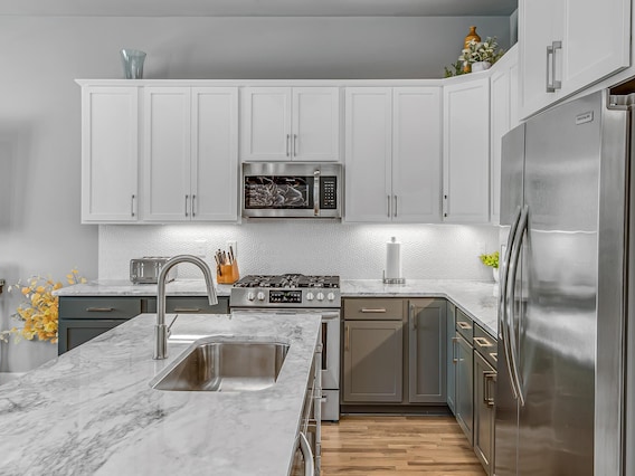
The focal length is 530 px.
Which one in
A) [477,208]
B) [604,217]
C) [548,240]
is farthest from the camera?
[477,208]

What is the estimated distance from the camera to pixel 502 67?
11.0ft

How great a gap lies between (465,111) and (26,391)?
3259 millimetres

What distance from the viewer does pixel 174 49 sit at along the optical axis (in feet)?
14.3

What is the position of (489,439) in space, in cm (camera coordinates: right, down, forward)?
(86, 101, 265)

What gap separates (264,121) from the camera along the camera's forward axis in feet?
13.1

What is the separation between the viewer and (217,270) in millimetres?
4197

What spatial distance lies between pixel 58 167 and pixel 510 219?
12.1 feet

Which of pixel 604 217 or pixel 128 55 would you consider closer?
pixel 604 217

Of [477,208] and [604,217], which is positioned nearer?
[604,217]

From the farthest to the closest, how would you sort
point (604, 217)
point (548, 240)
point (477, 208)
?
point (477, 208) → point (548, 240) → point (604, 217)

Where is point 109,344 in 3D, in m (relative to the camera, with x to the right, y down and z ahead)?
(-0.79, 0.40, 2.03)

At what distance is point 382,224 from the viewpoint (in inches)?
160

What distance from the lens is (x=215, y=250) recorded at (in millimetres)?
4362

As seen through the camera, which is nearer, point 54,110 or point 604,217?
point 604,217

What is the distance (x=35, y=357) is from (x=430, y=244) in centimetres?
335

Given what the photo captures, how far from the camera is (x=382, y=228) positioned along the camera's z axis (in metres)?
4.30

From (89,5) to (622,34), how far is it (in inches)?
156

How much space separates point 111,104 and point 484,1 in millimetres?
2901

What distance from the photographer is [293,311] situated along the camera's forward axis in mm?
3671

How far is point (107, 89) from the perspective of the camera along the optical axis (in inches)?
157

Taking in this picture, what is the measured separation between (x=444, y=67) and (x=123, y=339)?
3.31 metres

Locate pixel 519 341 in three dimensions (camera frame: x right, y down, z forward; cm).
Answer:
(73, 37, 191)
